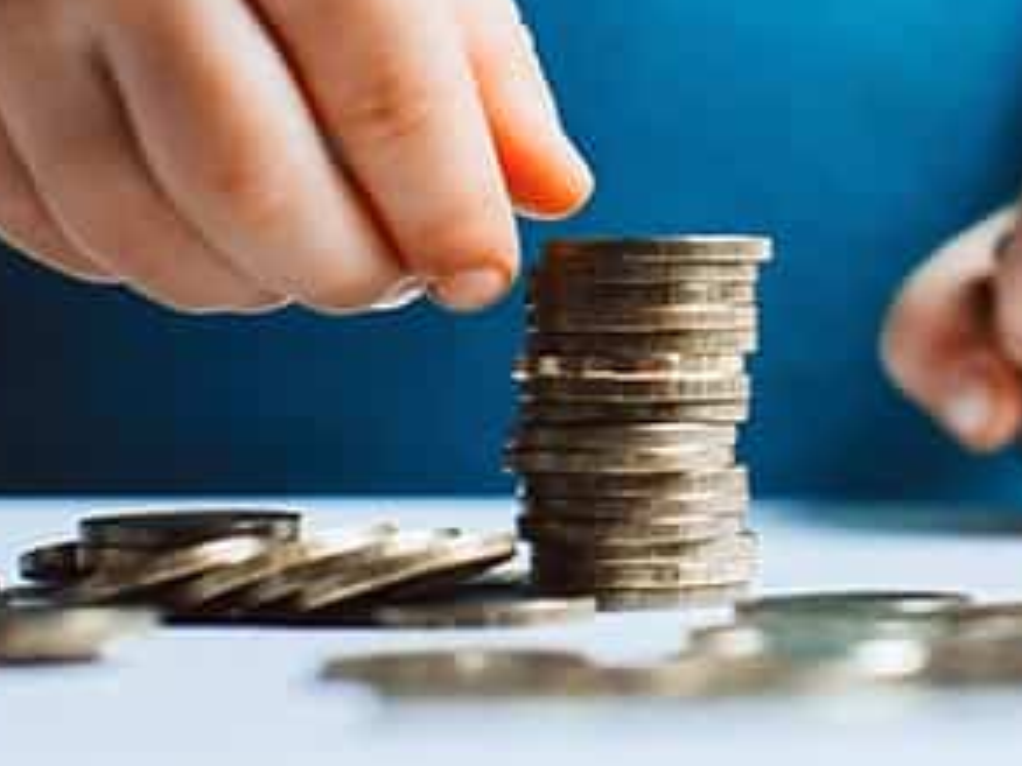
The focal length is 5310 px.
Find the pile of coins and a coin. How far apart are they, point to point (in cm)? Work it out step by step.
Pile of coins: pixel (260, 568), depth ≈ 51.8 cm
Coin: pixel (474, 673), depth ≈ 44.3 cm
Difference in the image plane ≈ 2.9 cm
Depth difference = 51.8 - 44.3 = 7.5 cm
Straight-line distance = sqrt(difference in the image plane^2 + depth difference^2) = sqrt(2.9^2 + 7.5^2) = 8.0 cm
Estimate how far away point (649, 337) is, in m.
0.572
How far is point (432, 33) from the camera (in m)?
0.509
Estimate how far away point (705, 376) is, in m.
0.574
